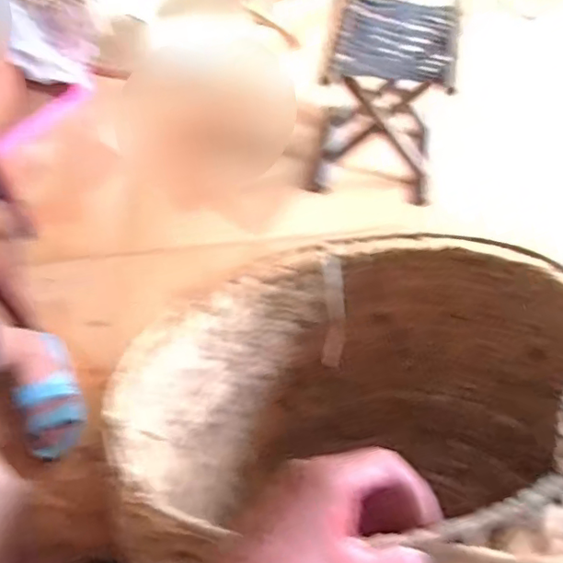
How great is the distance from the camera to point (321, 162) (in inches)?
50.22

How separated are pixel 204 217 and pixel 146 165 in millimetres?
207

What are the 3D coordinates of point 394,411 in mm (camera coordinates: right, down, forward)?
(184, 213, 907)

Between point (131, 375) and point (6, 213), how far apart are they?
668 mm

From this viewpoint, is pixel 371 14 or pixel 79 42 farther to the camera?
pixel 79 42

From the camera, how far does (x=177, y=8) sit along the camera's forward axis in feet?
5.633

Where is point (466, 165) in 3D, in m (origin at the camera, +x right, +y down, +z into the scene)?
(0.689, -0.433, 2.076)

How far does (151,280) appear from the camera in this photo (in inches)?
46.63

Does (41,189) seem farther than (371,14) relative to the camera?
Yes

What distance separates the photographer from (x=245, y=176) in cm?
126.8

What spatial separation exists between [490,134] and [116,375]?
178.9 cm

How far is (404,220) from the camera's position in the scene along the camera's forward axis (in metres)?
1.255

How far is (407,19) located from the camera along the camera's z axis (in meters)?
1.134

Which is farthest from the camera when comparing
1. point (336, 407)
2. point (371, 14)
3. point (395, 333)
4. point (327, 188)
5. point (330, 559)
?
point (327, 188)

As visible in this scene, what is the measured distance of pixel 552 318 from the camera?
2.180ft

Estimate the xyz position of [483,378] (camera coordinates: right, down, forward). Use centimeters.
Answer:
(28.7, 13.8, 79.3)

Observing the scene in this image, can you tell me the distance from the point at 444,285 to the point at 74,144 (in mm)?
1003

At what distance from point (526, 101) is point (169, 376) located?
5.336 feet

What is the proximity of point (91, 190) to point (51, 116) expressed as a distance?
0.228 metres

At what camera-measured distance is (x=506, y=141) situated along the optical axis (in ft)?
6.461

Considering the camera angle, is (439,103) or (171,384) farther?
(439,103)

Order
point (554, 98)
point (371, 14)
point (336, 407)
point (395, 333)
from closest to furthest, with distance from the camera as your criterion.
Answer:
point (395, 333)
point (336, 407)
point (371, 14)
point (554, 98)

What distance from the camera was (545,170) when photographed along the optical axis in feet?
6.201
